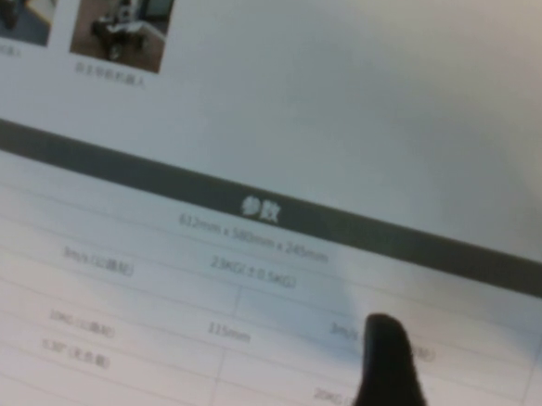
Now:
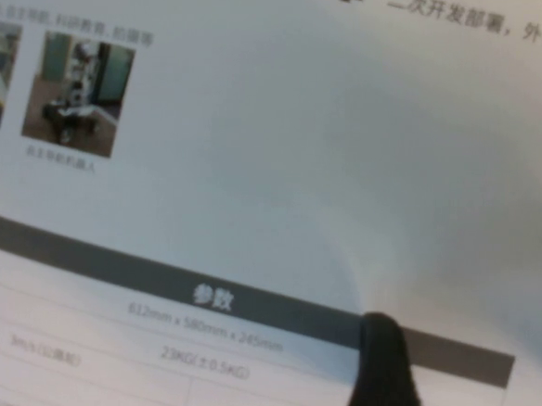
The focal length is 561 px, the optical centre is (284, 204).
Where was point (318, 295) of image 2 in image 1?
[367, 204]
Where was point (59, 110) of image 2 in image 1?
[108, 27]
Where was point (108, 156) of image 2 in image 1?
[156, 71]
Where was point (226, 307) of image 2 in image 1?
[273, 218]
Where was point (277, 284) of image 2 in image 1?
[326, 194]
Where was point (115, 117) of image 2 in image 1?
[163, 32]
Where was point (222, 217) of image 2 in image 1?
[271, 128]
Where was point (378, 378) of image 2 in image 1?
on the gripper
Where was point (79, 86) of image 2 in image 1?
[127, 2]
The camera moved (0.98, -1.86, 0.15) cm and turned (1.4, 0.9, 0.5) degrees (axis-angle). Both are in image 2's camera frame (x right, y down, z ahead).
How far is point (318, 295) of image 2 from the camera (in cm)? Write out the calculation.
Same point in image 1: (367, 204)
Lens distortion: small
With the camera's turn undone = (367, 204) rotated by (-1.4, -0.9, -0.5) degrees = (358, 217)
Parallax in y = 217 - 295 = -78 px
Pixels from centre = 217 - 204 = 13 px
Depth = (focal length · move down - pixels from centre · move ahead) / parallax = (561 · (-1.86) - 13 · 0.15) / (-78) = (-1043.46 - 1.95) / (-78) = -1045.41 / (-78) = 13.4 cm
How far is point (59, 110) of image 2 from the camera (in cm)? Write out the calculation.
Same point in image 1: (108, 27)
Lens distortion: small
With the camera's turn undone = (108, 27) rotated by (-1.4, -0.9, -0.5) degrees = (98, 43)
Parallax in y = 43 - 110 = -67 px
Pixels from centre = 43 - 204 = -161 px
Depth = (focal length · move down - pixels from centre · move ahead) / parallax = (561 · (-1.86) - (-161) · 0.15) / (-67) = (-1043.46 - (-24.15)) / (-67) = -1019.31 / (-67) = 15.2 cm
